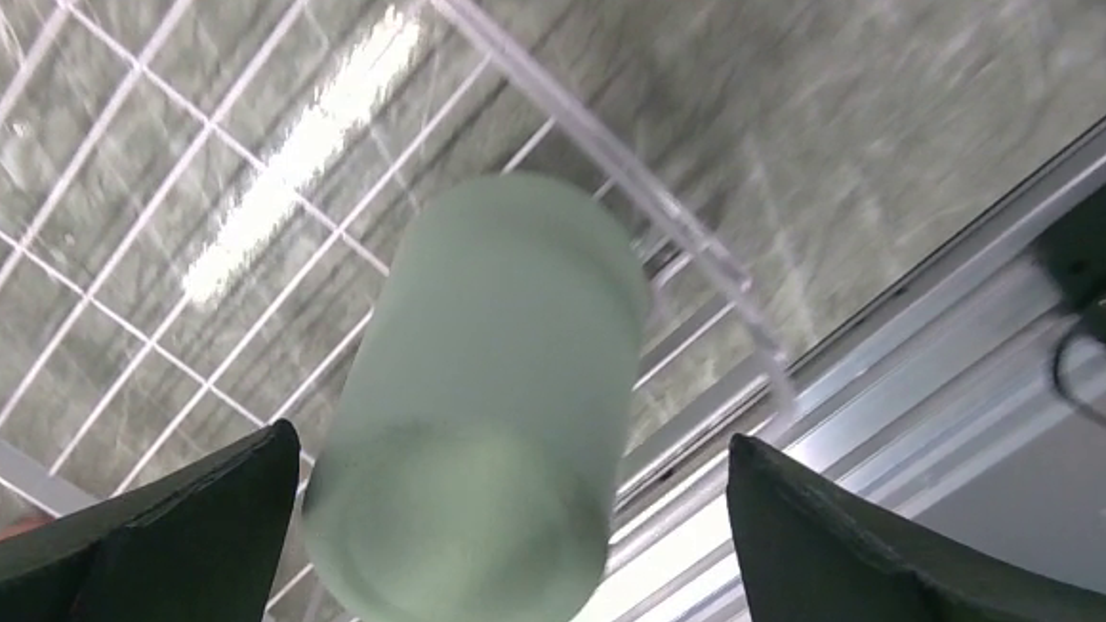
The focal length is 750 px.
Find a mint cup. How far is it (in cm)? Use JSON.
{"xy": [456, 510], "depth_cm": 13.9}
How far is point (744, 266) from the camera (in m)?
0.30
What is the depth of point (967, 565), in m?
0.08
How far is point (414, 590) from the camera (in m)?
0.15
